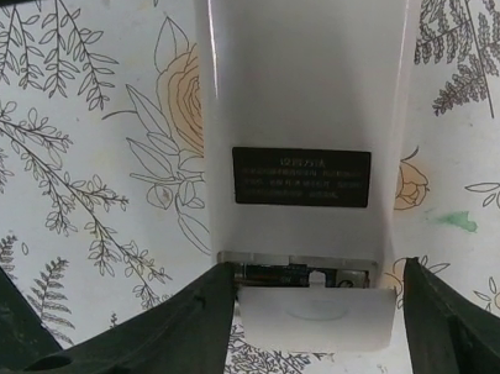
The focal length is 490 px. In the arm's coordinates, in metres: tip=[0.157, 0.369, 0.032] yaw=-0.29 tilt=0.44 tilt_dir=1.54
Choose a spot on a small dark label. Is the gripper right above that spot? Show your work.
Small dark label: pixel (270, 175)
Spot straight below the gripper: (318, 273)
Gap right in the image ≈ -0.012 m
Gap up in the image ≈ 0.034 m
Image right, in the arm's axes = (cos(yaw), sin(yaw)) = (cos(-0.29), sin(-0.29)) = (0.958, -0.286)
Image up, in the arm's axes = (-sin(yaw), cos(yaw)) = (0.286, 0.958)
Move = gap right * image right + gap up * image up = -0.012 * (0.958, -0.286) + 0.034 * (0.286, 0.958) = (-0.002, 0.036) m
Goal = tip + move = (0.157, 0.369) + (-0.002, 0.036) = (0.155, 0.405) m
Length of the move = sqrt((-0.002)^2 + 0.036^2) = 0.036 m
Lined up (within 0.02 m)? 0.036 >= 0.02, so no
